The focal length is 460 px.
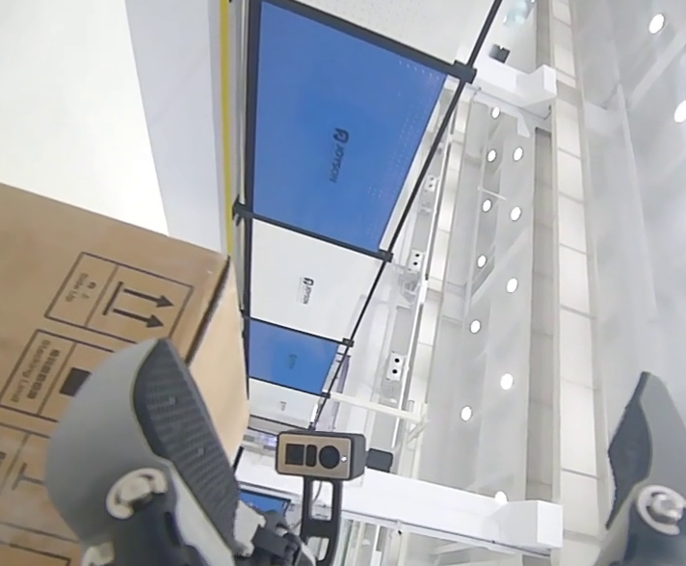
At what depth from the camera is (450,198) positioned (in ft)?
25.61

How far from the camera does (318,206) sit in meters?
3.18

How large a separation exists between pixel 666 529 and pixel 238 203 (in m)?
3.39

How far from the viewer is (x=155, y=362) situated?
102 millimetres

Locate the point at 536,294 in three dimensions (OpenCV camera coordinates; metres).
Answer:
(2.634, 0.135, 6.078)

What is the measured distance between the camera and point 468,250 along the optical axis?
24.731 ft

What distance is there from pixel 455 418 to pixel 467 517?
177.8cm

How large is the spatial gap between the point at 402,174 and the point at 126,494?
286.3cm

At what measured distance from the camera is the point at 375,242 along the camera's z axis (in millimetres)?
3337

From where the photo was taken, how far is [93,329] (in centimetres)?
17.4

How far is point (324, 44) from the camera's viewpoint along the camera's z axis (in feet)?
7.81

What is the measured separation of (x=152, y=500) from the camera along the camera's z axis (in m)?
0.08

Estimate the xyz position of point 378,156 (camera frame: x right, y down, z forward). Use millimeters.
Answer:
(210, -722, 2776)

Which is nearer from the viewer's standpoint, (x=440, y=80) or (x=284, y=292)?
(x=440, y=80)

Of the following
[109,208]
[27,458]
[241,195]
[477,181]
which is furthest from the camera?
[477,181]

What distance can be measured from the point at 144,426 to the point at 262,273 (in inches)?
148.51

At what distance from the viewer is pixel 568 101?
6.71 meters

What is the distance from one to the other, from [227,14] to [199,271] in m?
2.46

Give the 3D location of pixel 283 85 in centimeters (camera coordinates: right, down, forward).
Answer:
(-29.8, -101.2, 258.7)

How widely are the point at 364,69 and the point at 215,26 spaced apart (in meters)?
0.69

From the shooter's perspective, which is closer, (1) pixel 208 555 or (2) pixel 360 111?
(1) pixel 208 555

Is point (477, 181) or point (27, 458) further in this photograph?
point (477, 181)

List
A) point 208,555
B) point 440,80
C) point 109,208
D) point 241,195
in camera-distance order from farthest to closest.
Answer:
point 241,195 → point 440,80 → point 109,208 → point 208,555
